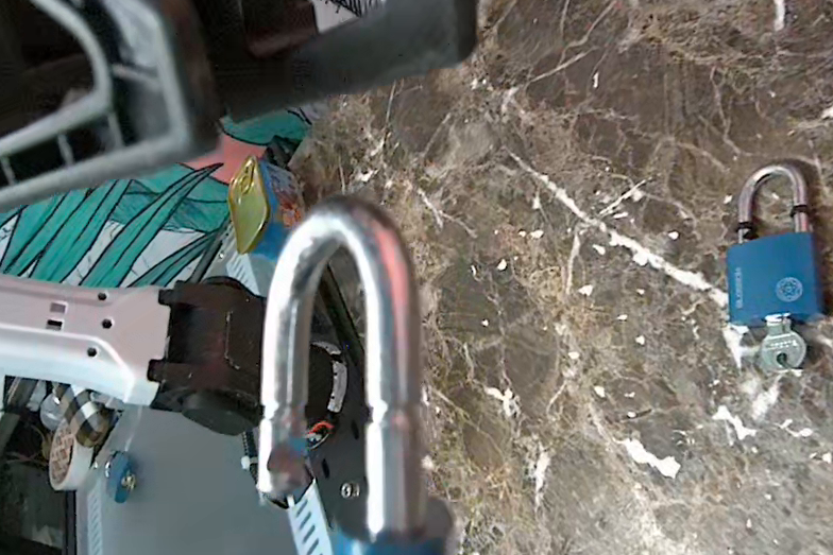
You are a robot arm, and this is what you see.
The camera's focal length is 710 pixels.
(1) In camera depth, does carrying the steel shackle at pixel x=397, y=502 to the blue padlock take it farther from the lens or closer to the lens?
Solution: farther
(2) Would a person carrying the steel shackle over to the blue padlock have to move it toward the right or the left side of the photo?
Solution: right
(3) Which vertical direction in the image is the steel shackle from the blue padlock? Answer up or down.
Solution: down
